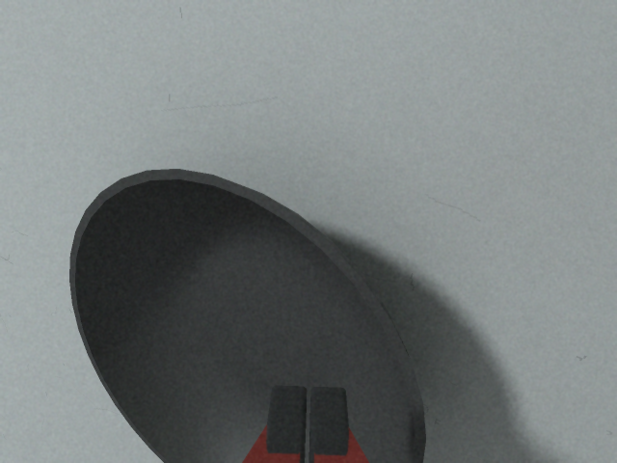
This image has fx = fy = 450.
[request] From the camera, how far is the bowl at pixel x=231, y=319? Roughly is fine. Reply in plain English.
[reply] The camera is separated from the bowl at pixel x=231, y=319 by 18 centimeters.
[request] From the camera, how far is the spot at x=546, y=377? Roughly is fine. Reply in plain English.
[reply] The camera is separated from the spot at x=546, y=377 by 13 centimeters.
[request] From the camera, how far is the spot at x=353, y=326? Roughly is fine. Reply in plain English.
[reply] The camera is separated from the spot at x=353, y=326 by 15 centimeters.
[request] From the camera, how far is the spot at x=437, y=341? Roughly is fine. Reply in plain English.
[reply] The camera is separated from the spot at x=437, y=341 by 14 centimeters.
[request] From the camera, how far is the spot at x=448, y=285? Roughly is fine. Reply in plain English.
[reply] The camera is separated from the spot at x=448, y=285 by 13 centimeters.
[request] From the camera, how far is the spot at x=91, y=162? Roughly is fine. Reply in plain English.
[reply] The camera is separated from the spot at x=91, y=162 by 19 centimeters.
